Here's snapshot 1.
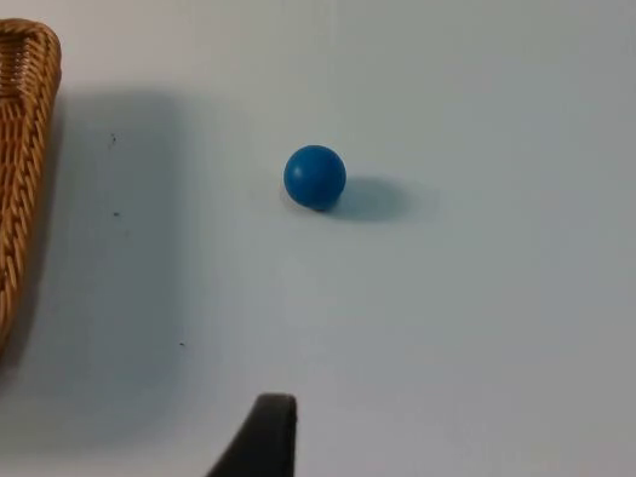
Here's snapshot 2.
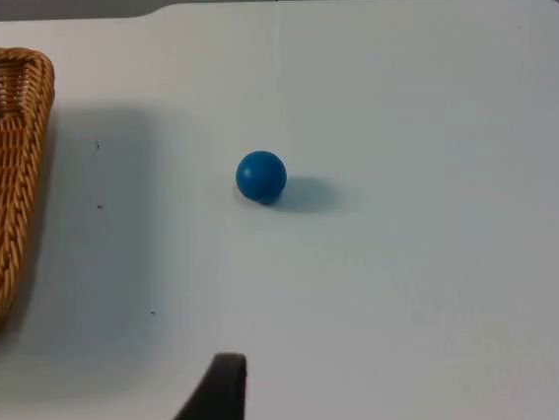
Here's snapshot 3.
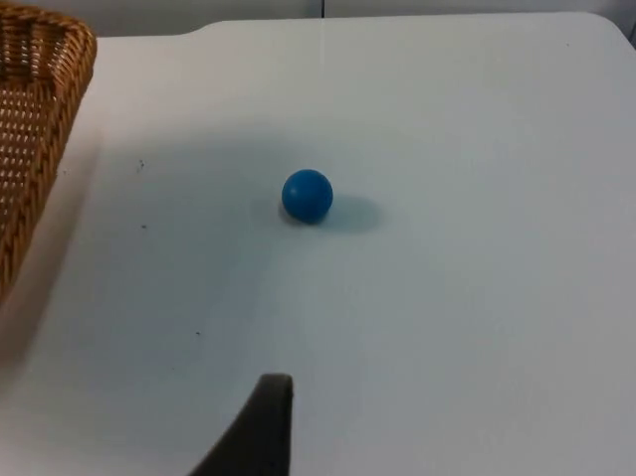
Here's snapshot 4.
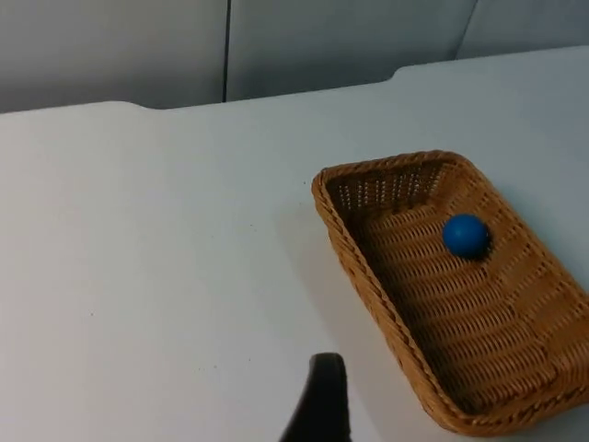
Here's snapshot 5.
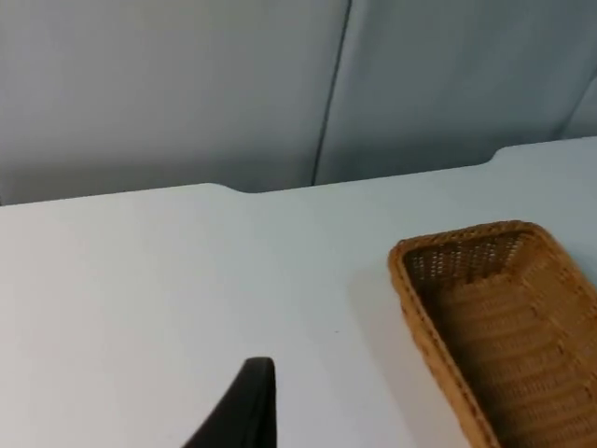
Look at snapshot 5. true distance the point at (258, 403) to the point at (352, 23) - 60.4 cm.
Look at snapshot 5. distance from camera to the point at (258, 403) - 9.2 cm.
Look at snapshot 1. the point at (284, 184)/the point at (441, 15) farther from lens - The point at (441, 15).
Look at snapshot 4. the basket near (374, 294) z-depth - 49.2 cm.
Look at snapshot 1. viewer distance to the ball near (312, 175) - 46.8 cm.
